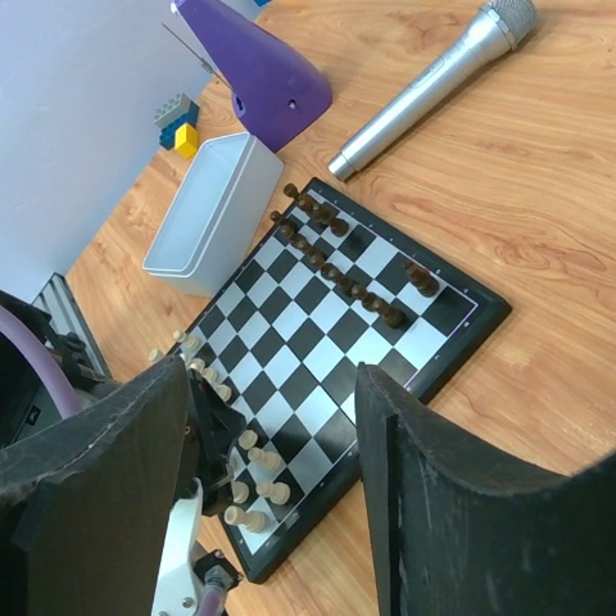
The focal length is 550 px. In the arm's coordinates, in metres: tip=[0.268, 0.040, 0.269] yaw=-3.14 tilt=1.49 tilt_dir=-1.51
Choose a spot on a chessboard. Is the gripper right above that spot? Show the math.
Chessboard: pixel (286, 333)
Going straight down, the gripper lands at: (538, 536)
Gap right in the image ≈ -0.177 m
Gap up in the image ≈ 0.197 m
Image right, in the arm's axes = (cos(yaw), sin(yaw)) = (cos(-3.14), sin(-3.14)) = (-1.000, -0.002)
Image up, in the arm's axes = (-sin(yaw), cos(yaw)) = (0.002, -1.000)
Move = gap right × image right + gap up × image up = -0.177 × (-1.000, -0.002) + 0.197 × (0.002, -1.000) = (0.177, -0.197) m
Target = tip + move = (0.268, 0.040) + (0.177, -0.197) = (0.445, -0.157) m
Length of the move = √(0.177² + (-0.197)²) = 0.265 m
Lined up (within 0.02 m)? 0.265 ≥ 0.02, so no
